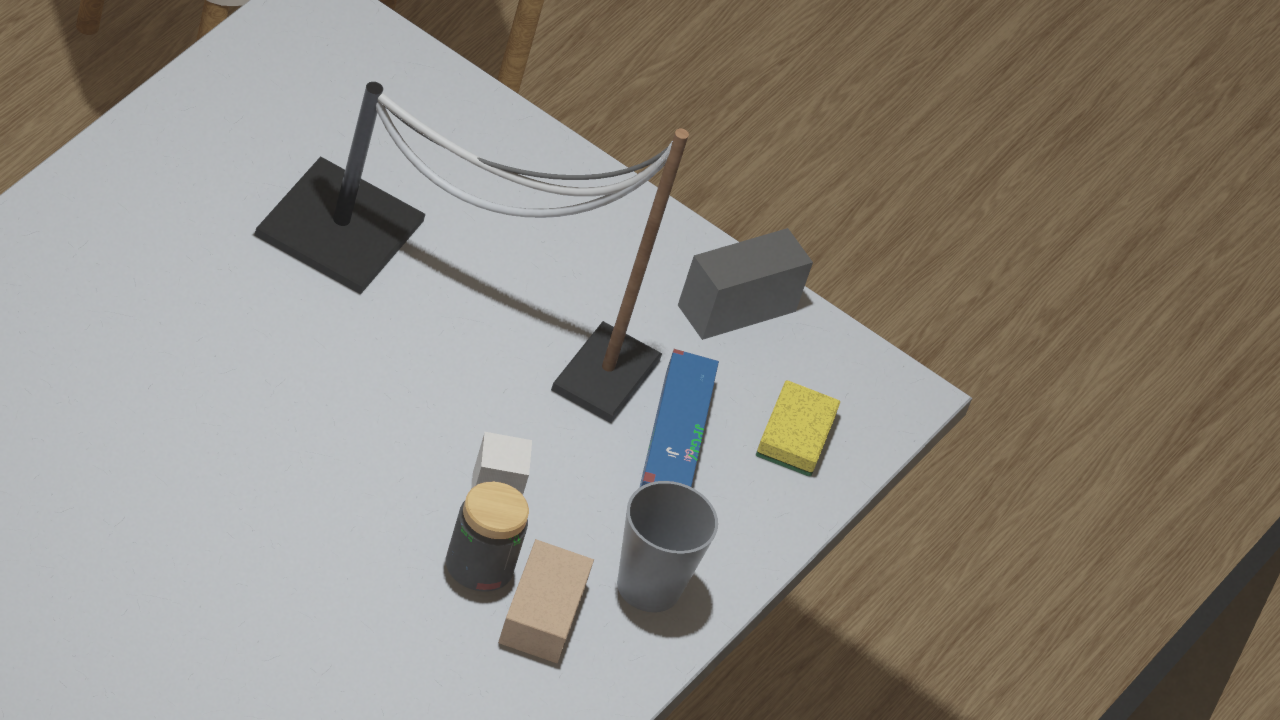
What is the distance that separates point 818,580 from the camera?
594.7 cm

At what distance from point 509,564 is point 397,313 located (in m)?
0.359

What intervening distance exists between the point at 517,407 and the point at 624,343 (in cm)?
14.0

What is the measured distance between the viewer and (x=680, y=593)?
495.0 cm

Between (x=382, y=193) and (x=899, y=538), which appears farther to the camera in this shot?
(x=899, y=538)

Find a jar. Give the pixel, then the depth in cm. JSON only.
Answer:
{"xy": [488, 536], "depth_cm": 486.5}

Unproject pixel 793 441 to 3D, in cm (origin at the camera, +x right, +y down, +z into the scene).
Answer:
(15.2, 8.1, 510.8)

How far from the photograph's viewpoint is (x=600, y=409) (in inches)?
200.76

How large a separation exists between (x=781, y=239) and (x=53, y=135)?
1268mm

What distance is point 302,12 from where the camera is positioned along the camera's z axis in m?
5.399

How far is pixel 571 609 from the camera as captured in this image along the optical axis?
16.027ft

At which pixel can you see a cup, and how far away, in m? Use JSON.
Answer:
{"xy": [663, 543], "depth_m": 4.975}

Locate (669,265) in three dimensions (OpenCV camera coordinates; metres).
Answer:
(0.030, -0.096, 5.268)

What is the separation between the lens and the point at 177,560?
15.988 ft

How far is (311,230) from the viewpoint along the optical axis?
203.66 inches

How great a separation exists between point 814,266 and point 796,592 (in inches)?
20.53

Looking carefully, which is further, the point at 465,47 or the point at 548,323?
the point at 465,47

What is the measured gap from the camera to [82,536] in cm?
486.8
